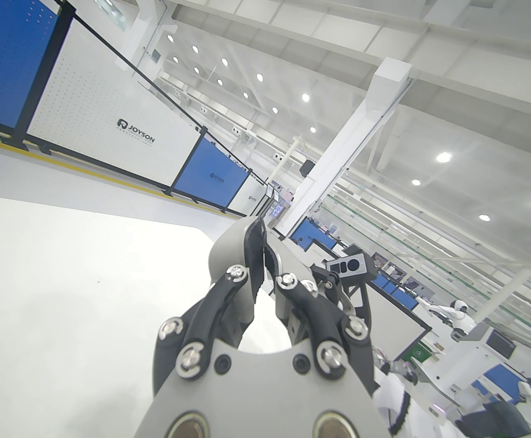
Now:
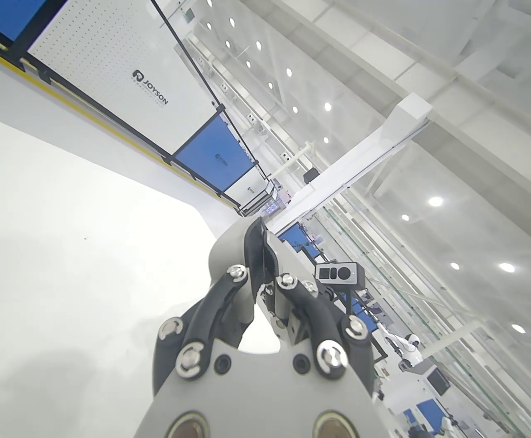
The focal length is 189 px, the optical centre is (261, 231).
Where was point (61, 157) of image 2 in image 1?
[65, 216]
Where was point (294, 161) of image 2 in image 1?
[287, 159]
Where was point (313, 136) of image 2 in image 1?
[299, 130]
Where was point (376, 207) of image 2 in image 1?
[383, 180]
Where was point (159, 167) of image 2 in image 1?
[162, 201]
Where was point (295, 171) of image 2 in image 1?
[290, 168]
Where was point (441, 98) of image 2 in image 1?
[418, 54]
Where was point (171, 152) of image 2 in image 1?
[170, 184]
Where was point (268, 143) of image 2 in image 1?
[258, 149]
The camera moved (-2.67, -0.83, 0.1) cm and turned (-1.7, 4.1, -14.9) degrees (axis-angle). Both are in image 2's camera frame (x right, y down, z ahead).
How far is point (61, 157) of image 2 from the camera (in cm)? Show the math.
Match in image 1: (65, 216)
Lens distortion: too large to triangulate
Depth by eye ≈ 33.1 cm
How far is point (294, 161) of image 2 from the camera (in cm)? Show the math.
Match in image 1: (287, 159)
Lens distortion: small
Corrected for the turn = (287, 159) rotated by (1.7, -4.1, 14.9) degrees = (292, 161)
Shift in x = 292 − 294 = -2 px, too small to triangulate
Depth by eye ≈ 479.9 cm
